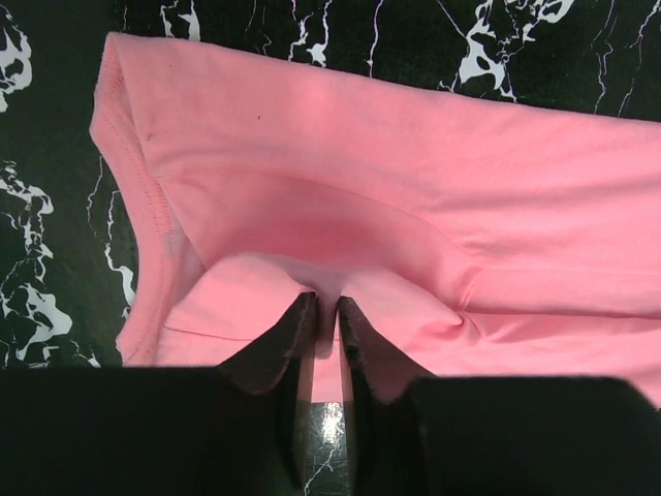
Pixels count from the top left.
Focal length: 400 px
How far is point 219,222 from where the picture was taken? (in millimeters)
239 mm
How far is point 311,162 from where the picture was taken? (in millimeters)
232 mm
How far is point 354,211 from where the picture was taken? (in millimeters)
245 mm
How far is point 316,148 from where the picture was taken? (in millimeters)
229 mm
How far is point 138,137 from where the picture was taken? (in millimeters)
217 mm
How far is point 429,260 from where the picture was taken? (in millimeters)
260 mm
